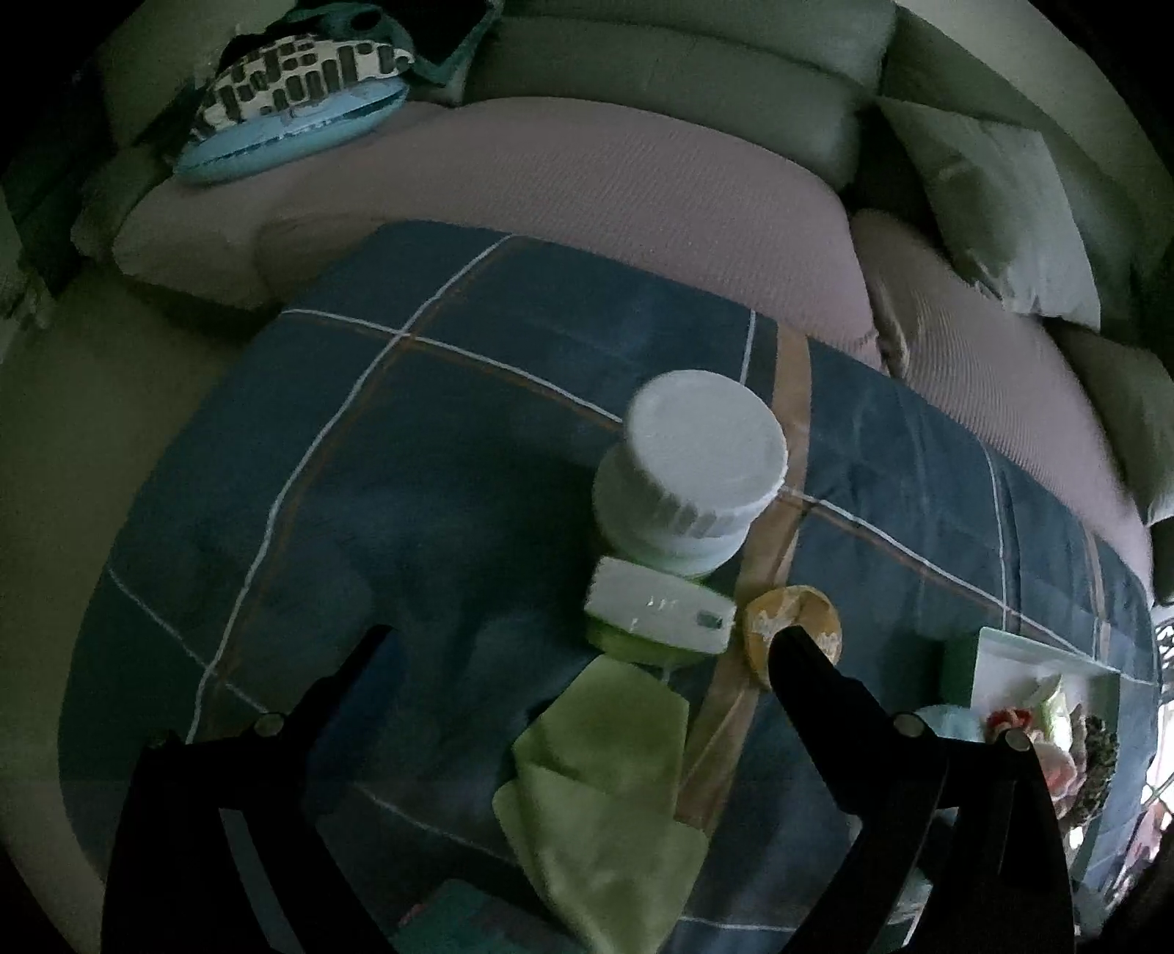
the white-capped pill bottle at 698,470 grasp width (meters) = 0.043
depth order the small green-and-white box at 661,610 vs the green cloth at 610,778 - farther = green cloth
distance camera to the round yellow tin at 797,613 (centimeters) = 17.8
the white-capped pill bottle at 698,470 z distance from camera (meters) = 0.116
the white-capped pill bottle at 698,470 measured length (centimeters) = 6.5
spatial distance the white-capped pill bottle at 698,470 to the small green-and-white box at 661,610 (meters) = 0.045
